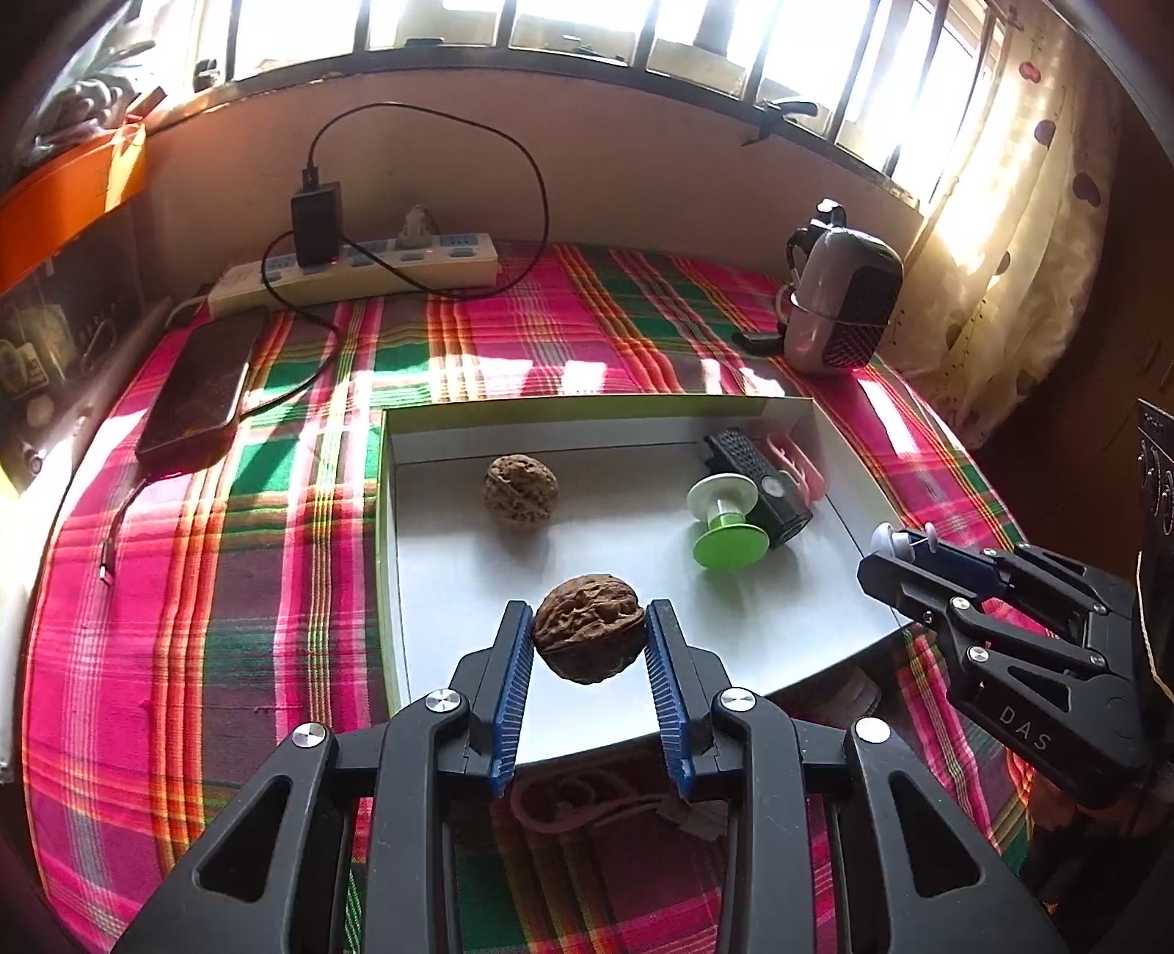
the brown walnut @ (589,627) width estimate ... 1 inch
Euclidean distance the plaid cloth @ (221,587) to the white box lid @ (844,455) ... 13 inches
